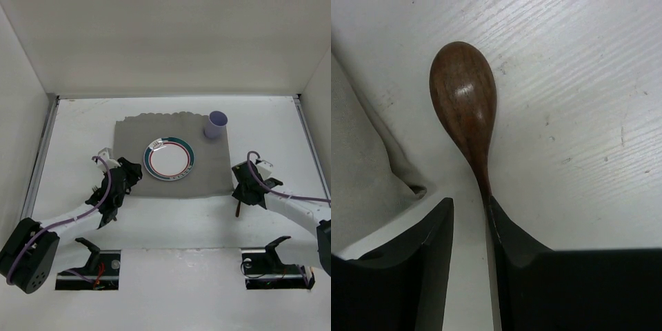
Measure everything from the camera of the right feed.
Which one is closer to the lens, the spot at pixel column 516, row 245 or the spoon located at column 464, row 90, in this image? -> The spot at pixel column 516, row 245.
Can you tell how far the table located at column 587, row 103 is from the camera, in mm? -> 136 mm.
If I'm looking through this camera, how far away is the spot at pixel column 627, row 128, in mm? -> 138 mm.
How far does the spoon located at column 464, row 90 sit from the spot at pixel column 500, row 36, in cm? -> 3.2 cm.
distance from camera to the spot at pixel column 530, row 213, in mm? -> 157 mm.
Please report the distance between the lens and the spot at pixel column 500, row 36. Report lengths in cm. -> 13.0 cm.
